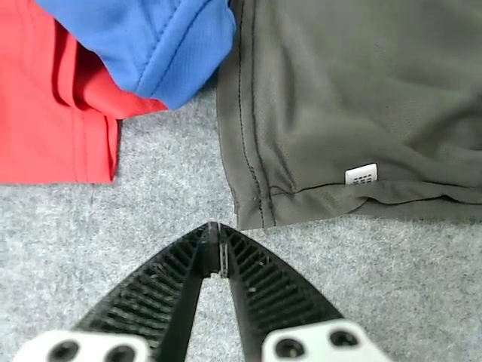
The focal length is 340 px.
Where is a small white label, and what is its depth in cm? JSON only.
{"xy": [361, 173], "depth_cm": 18.6}
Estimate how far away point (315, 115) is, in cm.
18.4
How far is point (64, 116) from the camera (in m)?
0.186
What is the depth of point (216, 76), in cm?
18.7
